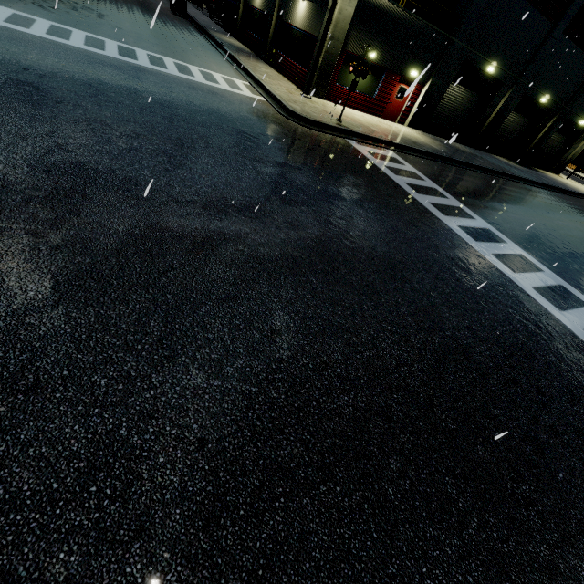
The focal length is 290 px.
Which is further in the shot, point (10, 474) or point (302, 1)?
point (302, 1)

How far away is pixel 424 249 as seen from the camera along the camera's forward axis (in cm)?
724

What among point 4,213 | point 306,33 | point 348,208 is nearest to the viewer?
point 4,213

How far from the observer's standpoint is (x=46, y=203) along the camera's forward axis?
4.14m

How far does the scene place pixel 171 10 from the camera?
2650cm

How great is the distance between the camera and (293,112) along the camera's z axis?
12.3m

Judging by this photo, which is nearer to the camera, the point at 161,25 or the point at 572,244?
the point at 572,244

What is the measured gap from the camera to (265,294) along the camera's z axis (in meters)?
4.28

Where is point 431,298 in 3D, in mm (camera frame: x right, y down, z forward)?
(2707, 133, 5680)

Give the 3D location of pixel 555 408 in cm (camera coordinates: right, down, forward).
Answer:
(411, 181, 455)

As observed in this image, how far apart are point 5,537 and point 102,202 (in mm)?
4169

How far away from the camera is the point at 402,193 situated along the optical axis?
32.6ft

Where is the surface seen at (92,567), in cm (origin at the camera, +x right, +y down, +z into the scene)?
(-131, 181, 192)

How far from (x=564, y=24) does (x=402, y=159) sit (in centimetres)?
1807

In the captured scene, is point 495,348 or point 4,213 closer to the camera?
point 4,213

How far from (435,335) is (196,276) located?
12.9 feet

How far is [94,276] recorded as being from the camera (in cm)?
354

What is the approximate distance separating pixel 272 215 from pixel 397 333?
3328 mm

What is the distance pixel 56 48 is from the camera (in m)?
9.02

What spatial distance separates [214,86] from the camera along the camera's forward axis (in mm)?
12125

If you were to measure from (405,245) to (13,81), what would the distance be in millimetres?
9656

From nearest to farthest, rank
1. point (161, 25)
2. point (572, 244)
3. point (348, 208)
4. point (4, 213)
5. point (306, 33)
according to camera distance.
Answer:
point (4, 213)
point (348, 208)
point (572, 244)
point (306, 33)
point (161, 25)

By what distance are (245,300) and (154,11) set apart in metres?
30.8
